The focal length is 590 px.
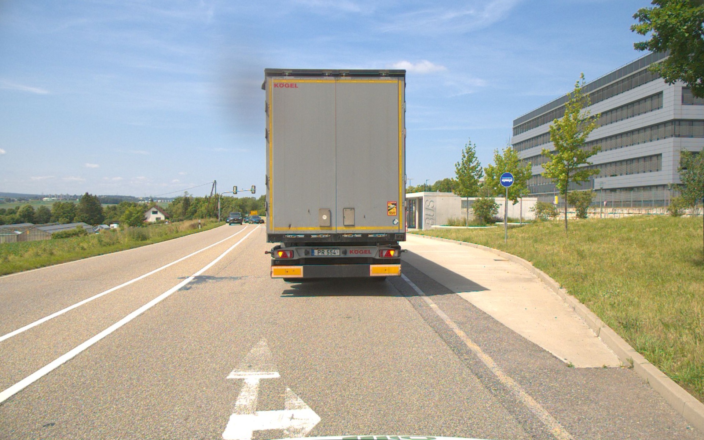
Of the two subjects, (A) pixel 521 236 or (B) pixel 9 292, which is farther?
(A) pixel 521 236

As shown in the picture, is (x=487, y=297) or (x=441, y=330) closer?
(x=441, y=330)

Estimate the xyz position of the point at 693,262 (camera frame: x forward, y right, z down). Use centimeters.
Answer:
(1260, 716, 93)

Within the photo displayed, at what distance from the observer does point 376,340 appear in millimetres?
7173

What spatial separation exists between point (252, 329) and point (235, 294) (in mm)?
3476

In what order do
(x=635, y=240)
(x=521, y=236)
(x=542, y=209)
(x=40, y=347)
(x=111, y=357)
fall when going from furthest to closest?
(x=542, y=209) > (x=521, y=236) > (x=635, y=240) > (x=40, y=347) > (x=111, y=357)

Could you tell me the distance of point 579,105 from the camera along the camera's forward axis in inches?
996

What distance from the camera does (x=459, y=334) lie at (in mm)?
7665

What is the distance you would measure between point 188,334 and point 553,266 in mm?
9757

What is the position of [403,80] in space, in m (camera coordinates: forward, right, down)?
(10.51, 0.81, -2.30)

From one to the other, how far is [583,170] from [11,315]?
23316mm

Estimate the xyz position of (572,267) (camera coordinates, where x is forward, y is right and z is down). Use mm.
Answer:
(13420, 4856, 1106)

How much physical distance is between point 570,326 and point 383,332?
8.44ft

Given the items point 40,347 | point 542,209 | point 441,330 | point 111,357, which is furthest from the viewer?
point 542,209

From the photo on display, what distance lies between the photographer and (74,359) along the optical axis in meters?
6.18

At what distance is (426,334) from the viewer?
7.58 meters

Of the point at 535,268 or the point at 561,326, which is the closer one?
the point at 561,326

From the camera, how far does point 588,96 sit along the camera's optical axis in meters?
25.0

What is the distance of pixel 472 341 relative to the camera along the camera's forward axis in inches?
281

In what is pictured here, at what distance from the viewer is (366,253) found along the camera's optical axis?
10.7 m

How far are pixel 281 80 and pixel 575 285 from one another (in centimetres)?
655

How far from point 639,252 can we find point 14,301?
45.2 feet

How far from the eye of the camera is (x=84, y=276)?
15.2 metres
